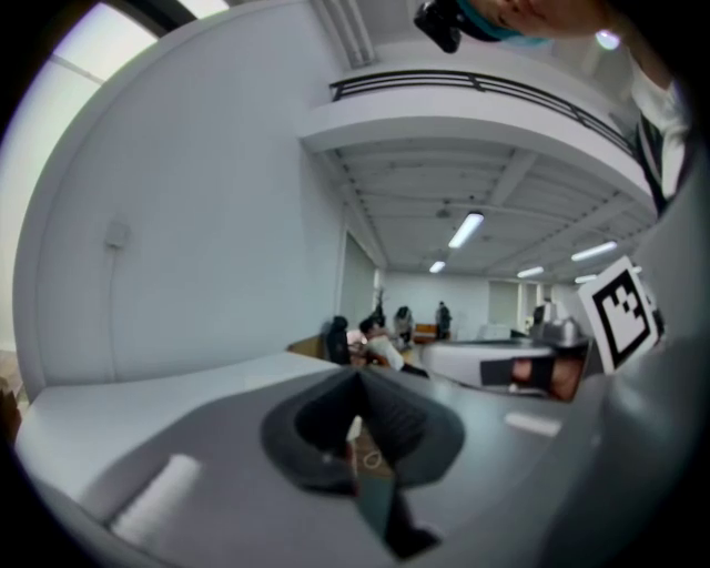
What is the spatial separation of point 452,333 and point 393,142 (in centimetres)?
559.8

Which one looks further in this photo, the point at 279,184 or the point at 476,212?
the point at 476,212

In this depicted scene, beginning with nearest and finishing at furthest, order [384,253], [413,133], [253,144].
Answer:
[253,144]
[413,133]
[384,253]

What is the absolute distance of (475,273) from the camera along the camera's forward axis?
5.253m

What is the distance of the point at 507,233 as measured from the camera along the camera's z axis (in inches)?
96.17

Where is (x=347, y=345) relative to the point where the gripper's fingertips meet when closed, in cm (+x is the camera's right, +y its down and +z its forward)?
(-12.2, 71.7, 184.8)

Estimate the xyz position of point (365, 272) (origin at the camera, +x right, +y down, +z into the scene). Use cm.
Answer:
(20.5, -25.3, 401.7)

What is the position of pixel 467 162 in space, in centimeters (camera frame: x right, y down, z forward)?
(113.8, -124.2, 130.5)

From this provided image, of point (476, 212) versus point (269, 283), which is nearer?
point (269, 283)

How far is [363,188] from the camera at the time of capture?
6.687 ft

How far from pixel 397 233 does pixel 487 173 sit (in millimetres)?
2118

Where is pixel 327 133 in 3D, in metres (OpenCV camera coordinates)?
(-0.226, -1.151, 1.018)

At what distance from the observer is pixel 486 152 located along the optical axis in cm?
109.4

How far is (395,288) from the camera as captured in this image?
5.546 m

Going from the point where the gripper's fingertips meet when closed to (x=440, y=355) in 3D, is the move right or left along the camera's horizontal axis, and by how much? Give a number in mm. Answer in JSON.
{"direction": "right", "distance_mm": 55}

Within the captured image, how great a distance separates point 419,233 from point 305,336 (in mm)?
2924

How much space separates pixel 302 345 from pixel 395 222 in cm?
255.6

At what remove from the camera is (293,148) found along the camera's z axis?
1.030 meters

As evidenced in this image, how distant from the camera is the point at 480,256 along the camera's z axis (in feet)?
12.863

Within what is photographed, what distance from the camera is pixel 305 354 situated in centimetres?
135.2

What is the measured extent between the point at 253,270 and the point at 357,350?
163.5 centimetres

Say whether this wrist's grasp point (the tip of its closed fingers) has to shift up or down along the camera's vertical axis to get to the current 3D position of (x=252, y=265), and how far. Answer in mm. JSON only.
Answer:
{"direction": "up", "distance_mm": 150}

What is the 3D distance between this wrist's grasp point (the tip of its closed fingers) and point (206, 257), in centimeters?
84.8

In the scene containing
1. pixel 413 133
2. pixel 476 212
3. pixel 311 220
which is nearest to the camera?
pixel 413 133

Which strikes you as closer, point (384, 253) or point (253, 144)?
point (253, 144)

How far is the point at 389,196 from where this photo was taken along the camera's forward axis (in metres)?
2.158

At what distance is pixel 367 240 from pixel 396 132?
8.023 ft
